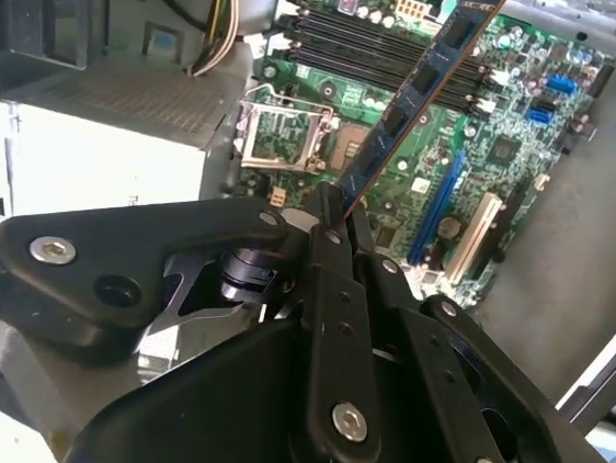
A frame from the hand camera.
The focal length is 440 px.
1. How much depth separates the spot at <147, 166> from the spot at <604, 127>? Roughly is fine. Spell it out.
Eleven centimetres
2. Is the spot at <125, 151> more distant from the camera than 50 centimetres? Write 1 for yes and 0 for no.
0
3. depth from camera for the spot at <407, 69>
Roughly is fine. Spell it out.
Thirty centimetres
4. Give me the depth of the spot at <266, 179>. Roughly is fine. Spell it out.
Thirty-five centimetres
